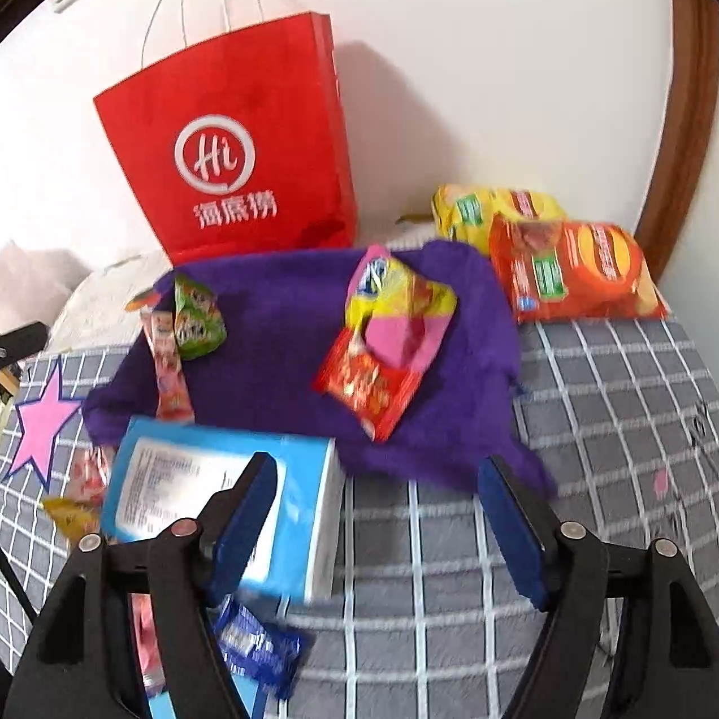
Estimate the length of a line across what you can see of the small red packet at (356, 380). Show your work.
Physical span ≈ 7.2 cm
Opposite edges: (325, 360), (404, 411)
Span in the image = √((404 − 325)² + (411 − 360)²) = 94 px
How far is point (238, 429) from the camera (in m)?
0.255
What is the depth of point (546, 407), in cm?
25.0
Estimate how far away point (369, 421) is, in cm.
24.4
